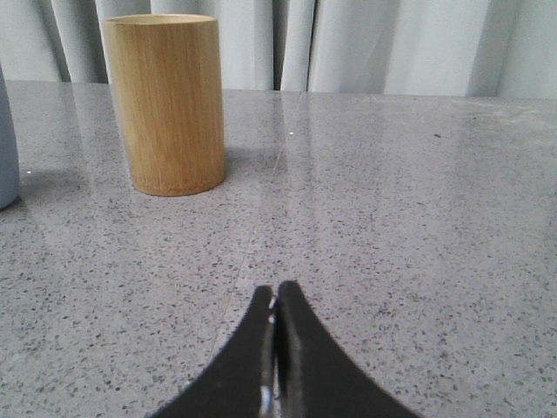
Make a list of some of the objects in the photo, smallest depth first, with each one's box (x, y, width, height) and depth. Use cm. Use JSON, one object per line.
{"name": "wooden cup", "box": [104, 15, 121, 181], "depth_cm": 29.3}
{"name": "white curtain", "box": [0, 0, 557, 98], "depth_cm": 63.1}

